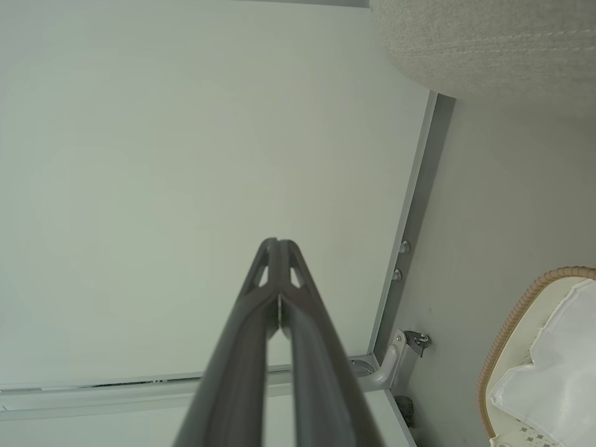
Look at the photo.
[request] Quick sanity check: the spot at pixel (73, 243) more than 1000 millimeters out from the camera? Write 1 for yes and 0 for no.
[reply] 0
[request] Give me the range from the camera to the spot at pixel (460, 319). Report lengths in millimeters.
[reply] 707
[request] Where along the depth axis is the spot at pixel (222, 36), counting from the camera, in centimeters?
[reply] 53.6
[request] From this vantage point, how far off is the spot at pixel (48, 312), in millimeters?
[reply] 709
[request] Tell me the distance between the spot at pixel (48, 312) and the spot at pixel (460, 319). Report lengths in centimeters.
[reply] 99.7
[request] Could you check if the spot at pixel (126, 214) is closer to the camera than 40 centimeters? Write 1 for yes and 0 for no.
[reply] 0
